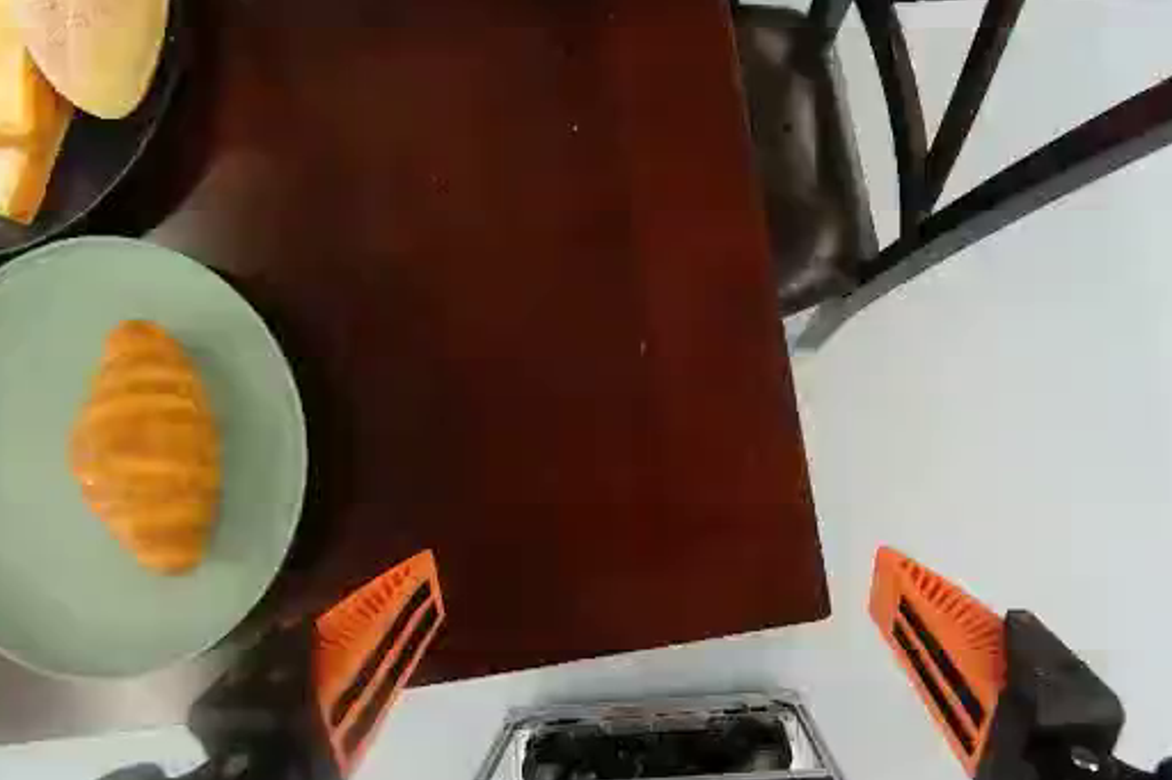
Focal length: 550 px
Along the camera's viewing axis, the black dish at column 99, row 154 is 12 in out.
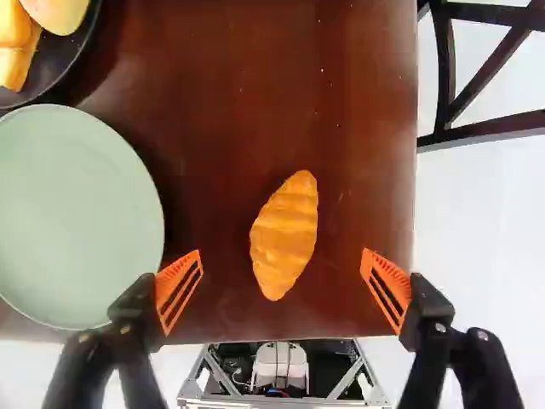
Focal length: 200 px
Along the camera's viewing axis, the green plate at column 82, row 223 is 9 in out.
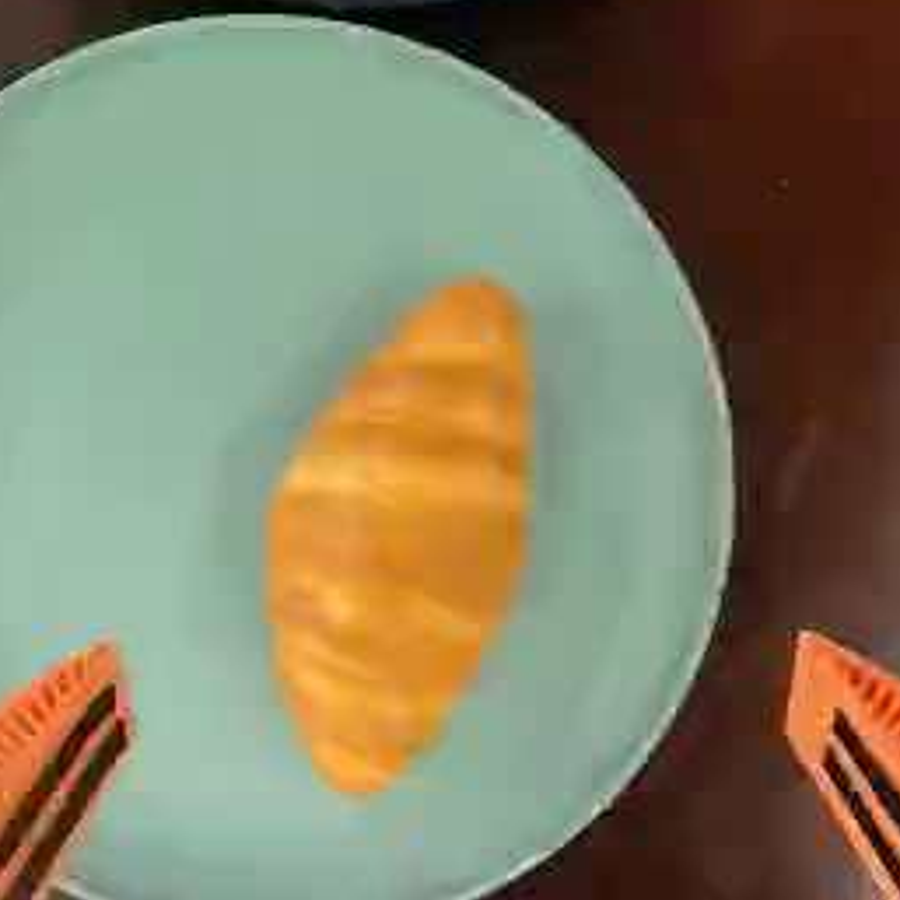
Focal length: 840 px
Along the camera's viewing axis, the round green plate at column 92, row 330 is 9 in out.
